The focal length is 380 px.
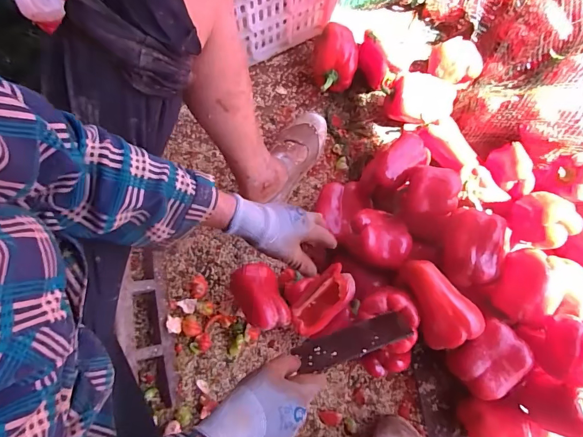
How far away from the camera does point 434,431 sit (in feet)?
2.06

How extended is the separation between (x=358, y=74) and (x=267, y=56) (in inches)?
7.63

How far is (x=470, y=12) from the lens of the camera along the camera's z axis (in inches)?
28.72

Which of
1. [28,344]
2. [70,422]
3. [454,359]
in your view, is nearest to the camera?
[28,344]

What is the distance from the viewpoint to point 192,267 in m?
0.70

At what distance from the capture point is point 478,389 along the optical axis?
20.80 inches

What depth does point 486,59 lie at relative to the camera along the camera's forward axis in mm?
728

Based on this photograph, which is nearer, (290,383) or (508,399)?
(290,383)

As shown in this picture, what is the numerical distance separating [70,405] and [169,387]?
1.124 ft

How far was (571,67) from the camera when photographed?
23.80 inches

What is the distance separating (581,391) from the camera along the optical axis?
1.687 feet

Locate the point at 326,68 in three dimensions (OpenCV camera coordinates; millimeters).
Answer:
(68, -290, 729)

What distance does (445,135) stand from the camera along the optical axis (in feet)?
2.26

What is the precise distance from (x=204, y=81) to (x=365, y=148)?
377 mm

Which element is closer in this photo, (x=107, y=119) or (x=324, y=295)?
(x=107, y=119)

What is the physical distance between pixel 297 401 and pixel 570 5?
0.73 meters

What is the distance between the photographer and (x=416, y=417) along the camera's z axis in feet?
2.10

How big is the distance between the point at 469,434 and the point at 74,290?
2.013 feet

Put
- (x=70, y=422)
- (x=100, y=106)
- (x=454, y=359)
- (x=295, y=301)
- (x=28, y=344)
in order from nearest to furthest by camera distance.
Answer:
1. (x=28, y=344)
2. (x=70, y=422)
3. (x=100, y=106)
4. (x=454, y=359)
5. (x=295, y=301)

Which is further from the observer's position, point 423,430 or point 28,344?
point 423,430

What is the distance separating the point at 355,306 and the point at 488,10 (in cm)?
60.3

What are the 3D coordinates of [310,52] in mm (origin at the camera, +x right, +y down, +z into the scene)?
(41, -359, 819)

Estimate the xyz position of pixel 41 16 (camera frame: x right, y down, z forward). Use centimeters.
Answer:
(-31.7, -25.6, 48.0)
